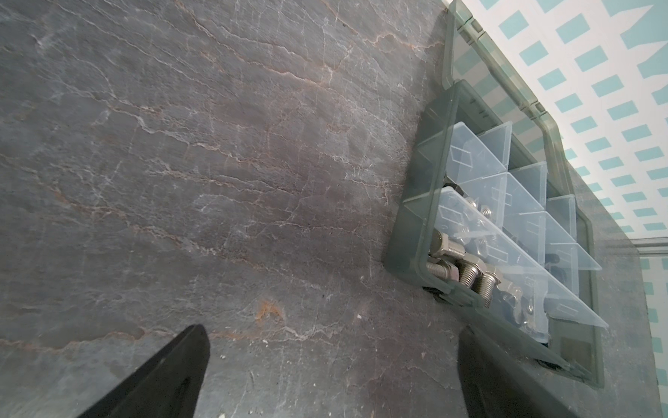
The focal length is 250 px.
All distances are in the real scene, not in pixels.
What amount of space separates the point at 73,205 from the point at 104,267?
0.034 metres

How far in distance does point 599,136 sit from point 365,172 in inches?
21.64

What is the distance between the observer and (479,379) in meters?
0.081

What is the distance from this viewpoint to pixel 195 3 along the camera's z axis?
7.01 inches

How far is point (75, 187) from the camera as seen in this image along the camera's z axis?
0.131 meters

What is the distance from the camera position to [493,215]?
237mm

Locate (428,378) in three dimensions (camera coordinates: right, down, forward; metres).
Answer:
(0.082, 0.139, 0.230)

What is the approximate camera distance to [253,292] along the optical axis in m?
0.168

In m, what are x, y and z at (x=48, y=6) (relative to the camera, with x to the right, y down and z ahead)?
(-0.163, -0.108, 0.135)

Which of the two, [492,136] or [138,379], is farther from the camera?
[492,136]

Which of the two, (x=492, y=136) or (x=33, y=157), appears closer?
(x=33, y=157)

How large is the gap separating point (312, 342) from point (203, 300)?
8.0 cm

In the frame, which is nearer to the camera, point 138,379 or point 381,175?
point 138,379

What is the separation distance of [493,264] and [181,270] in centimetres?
28.4

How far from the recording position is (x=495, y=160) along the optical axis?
242 millimetres

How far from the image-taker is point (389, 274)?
22.7 centimetres

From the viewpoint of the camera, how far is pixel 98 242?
132mm
